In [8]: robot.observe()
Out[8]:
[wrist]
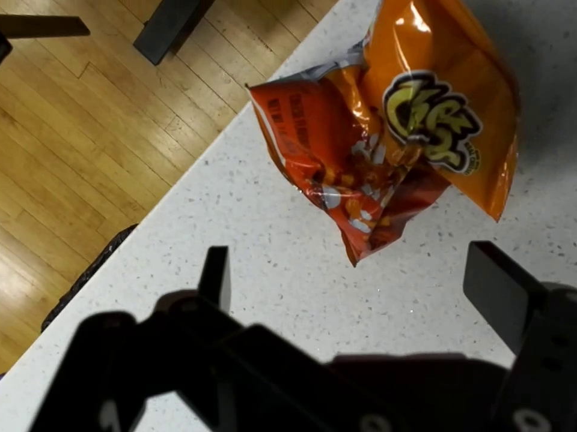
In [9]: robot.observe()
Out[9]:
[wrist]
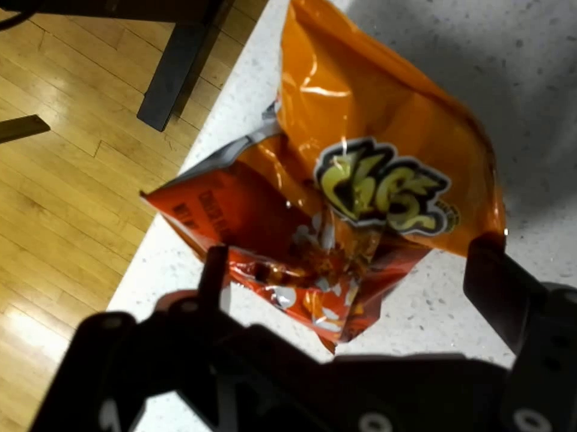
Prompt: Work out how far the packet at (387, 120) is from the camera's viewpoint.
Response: 12.9 cm

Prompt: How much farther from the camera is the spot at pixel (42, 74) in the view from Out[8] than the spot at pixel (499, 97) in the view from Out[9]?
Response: 98.6 cm

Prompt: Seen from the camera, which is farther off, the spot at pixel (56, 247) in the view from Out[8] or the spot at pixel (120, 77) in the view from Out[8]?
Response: The spot at pixel (56, 247) in the view from Out[8]

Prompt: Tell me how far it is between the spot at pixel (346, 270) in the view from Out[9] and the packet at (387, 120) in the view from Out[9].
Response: 5.2 cm

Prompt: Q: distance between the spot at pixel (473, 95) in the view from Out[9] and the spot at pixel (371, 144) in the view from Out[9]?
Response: 6.3 cm

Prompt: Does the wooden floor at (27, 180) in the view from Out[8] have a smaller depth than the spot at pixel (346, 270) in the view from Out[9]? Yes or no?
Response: No

